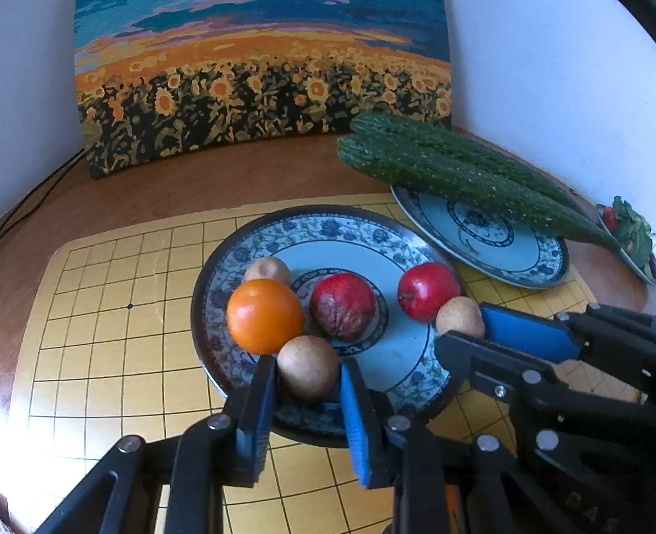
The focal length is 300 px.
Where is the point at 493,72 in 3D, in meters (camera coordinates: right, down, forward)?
(0.276, -0.320, 0.351)

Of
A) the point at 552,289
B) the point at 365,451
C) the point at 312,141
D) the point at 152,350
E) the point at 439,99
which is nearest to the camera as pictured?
the point at 365,451

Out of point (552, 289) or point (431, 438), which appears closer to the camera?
point (431, 438)

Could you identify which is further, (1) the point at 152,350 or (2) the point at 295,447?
(1) the point at 152,350

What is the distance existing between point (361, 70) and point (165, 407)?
1.253 ft

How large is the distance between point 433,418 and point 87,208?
12.36 inches

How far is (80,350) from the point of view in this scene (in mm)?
117

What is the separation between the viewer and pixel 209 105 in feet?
0.87

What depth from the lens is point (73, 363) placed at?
0.11m

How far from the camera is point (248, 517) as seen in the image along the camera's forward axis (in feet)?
0.27

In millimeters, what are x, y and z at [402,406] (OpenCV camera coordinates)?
(33, 60, 116)

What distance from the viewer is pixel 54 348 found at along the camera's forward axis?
11.3 cm

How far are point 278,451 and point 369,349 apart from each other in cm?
6.4

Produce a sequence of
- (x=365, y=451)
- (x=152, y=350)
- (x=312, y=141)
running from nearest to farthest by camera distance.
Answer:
(x=365, y=451), (x=152, y=350), (x=312, y=141)

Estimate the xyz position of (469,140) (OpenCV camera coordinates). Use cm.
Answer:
(12.8, -11.5, 22.8)

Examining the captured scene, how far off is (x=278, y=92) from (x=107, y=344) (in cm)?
29.4

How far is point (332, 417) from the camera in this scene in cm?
11.1

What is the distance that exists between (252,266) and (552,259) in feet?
0.77

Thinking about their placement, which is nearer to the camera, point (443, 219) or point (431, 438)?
point (431, 438)

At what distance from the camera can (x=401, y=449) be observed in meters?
0.07

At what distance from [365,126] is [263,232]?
139 mm

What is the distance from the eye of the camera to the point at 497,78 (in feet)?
1.17

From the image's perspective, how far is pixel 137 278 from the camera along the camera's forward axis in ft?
0.51
